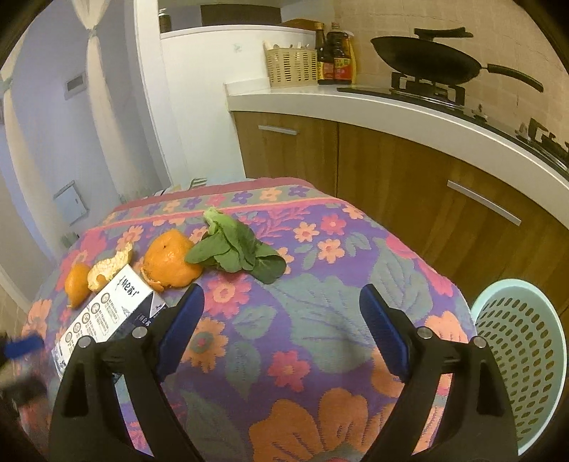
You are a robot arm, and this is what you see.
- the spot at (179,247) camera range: 7.2 inches.
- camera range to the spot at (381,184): 14.9 inches.
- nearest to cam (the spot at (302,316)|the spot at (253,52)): The spot at (302,316).
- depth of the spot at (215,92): 21.3 inches.
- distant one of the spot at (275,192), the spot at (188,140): The spot at (188,140).
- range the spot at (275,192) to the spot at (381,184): 8.6 inches.
